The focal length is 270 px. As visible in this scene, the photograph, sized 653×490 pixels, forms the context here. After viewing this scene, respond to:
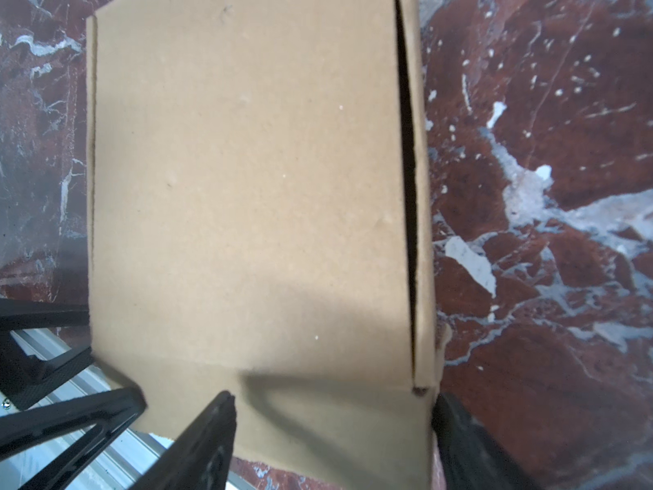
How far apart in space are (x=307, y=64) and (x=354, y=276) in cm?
6.6

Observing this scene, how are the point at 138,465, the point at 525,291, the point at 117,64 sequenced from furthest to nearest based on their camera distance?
the point at 138,465
the point at 117,64
the point at 525,291

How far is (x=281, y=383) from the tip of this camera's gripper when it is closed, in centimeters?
1.9

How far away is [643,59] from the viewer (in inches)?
3.80

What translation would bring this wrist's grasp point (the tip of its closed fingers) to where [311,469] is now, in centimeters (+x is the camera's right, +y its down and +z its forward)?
(-0.8, 2.4, 0.3)

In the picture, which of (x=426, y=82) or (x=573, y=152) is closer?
(x=573, y=152)

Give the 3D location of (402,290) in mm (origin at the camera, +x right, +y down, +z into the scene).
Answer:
(22, 12, 80)

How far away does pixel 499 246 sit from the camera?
0.113 m

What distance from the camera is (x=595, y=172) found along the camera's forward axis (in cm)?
10.2

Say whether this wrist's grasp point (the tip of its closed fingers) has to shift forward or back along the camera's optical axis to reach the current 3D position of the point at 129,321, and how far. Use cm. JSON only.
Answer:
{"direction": "forward", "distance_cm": 3.4}

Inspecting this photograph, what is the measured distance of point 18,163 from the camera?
0.272m

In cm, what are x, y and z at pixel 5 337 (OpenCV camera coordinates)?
(-16.7, 4.5, 14.6)

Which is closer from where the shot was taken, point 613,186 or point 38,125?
point 613,186

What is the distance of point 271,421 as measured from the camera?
3.96 inches

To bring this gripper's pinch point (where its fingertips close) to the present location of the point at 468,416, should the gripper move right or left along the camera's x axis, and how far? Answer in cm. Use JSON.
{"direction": "right", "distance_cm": 3.9}

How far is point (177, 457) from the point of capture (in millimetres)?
67

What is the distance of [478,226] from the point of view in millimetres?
117

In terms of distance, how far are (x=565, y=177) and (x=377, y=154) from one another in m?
0.080

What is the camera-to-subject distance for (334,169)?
0.087 meters

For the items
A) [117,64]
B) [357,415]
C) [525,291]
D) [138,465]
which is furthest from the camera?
[138,465]

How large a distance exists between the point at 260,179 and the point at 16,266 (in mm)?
333

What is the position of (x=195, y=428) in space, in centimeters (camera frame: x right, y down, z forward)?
(-3.6, 4.7, 7.7)

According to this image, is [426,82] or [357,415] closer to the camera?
[357,415]

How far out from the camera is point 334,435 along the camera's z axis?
0.301 feet

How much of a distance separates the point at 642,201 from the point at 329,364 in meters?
0.123

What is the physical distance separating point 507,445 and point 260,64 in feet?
0.553

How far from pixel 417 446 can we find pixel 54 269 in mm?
315
